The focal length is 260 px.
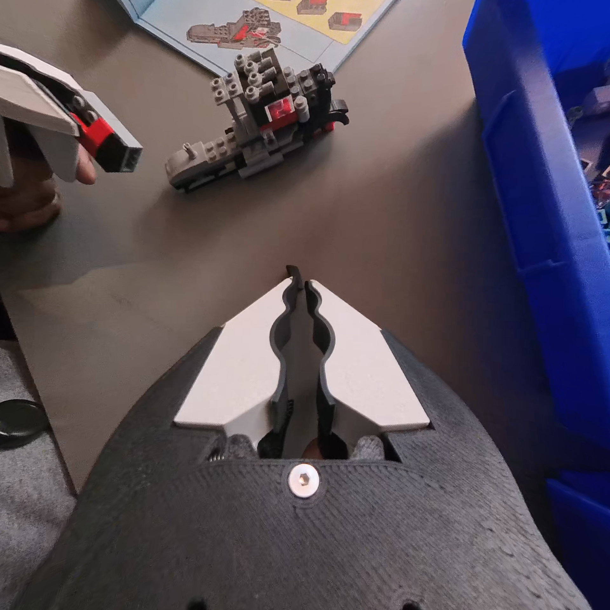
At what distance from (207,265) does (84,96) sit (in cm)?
9.8

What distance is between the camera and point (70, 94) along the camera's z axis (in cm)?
12.7

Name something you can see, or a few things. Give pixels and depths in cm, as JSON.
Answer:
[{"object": "black disc", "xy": [19, 419], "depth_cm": 16.5}]

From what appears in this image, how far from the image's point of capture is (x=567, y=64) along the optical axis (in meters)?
0.150

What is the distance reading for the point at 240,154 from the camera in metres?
0.174

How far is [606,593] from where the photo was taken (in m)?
0.083

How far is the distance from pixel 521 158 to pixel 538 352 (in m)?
0.095

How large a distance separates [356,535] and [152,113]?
0.293m

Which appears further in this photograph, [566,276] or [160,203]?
[160,203]

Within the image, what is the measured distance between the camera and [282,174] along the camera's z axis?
180 mm

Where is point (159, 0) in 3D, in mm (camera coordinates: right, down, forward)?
(-132, -276, 232)

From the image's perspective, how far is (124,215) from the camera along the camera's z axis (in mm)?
200

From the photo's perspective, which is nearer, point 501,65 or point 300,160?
point 501,65

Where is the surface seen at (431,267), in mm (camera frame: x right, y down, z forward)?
(75, -22, 151)

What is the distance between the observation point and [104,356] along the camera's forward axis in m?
0.181

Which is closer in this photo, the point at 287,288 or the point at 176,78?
the point at 287,288

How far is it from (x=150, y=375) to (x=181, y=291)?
59 millimetres

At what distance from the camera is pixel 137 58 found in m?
0.227
